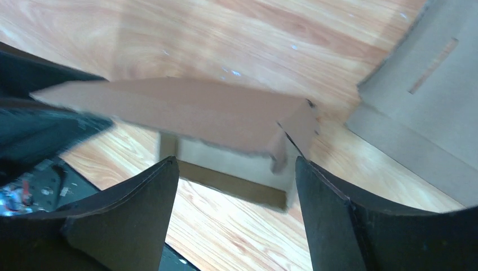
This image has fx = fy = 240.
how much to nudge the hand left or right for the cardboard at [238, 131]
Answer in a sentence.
I'd say 0.7 centimetres right.
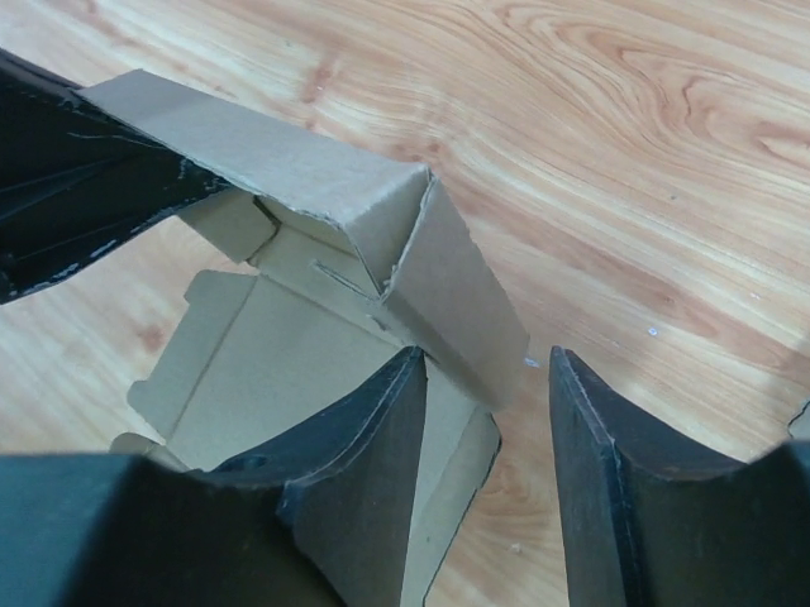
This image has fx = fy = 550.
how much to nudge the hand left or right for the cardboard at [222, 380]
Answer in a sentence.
I'd say 10.2 centimetres left.
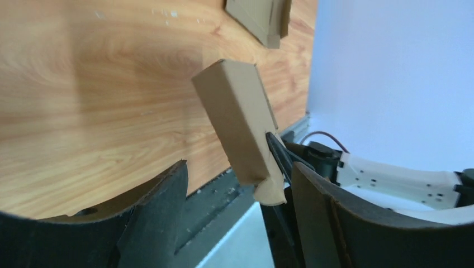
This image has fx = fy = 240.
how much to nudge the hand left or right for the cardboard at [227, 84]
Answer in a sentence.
I'd say 0.8 centimetres left.
